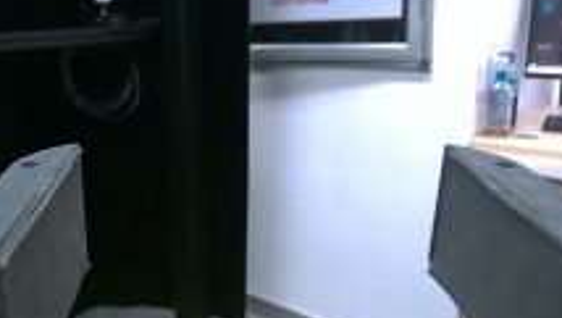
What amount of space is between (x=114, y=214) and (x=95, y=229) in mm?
70

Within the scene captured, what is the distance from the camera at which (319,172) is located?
1732 mm

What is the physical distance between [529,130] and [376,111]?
0.385 m

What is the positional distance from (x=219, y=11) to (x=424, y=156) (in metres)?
0.655

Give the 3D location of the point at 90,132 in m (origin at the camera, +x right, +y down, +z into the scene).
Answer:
(-0.519, -0.071, 1.504)

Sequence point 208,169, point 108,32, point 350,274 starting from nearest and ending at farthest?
1. point 108,32
2. point 208,169
3. point 350,274

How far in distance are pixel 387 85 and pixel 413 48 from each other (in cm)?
12.3

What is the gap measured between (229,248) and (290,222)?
26.0 cm

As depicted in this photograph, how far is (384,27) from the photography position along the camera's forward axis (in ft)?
4.918

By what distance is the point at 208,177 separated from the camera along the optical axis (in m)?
1.636

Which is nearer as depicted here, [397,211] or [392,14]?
[392,14]

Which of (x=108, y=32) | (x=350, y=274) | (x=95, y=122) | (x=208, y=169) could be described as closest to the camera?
(x=108, y=32)

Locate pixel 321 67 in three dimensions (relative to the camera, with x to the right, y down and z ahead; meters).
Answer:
(0.112, -0.262, 1.646)

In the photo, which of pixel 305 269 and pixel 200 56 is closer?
pixel 200 56

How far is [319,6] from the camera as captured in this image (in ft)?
5.193

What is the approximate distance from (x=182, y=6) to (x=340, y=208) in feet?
2.426

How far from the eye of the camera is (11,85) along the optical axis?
1.284 metres

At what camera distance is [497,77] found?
144.8 centimetres

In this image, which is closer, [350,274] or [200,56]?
[200,56]

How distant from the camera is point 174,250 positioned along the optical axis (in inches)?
65.94

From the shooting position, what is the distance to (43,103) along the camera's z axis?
1369 millimetres

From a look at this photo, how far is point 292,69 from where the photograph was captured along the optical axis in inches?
67.19

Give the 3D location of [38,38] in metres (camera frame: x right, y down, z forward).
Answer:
(-0.553, -0.276, 1.238)
